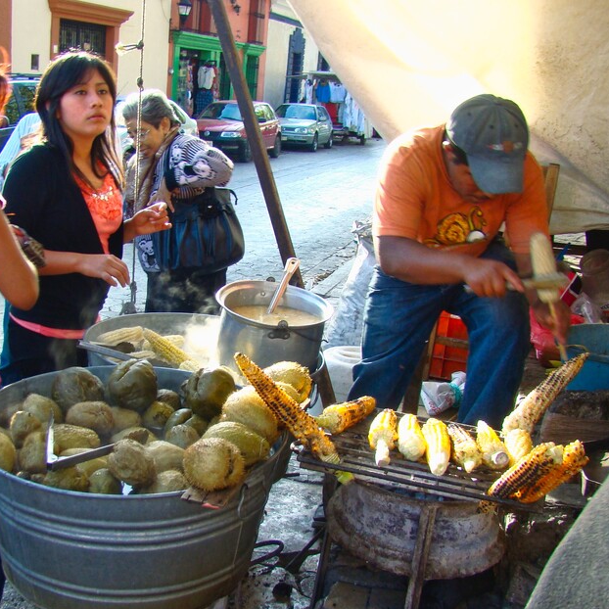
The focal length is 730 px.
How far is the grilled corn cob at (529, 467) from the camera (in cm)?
217.0
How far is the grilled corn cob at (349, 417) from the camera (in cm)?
264.5
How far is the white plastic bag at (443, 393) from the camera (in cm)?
465.2
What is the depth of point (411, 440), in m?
2.451
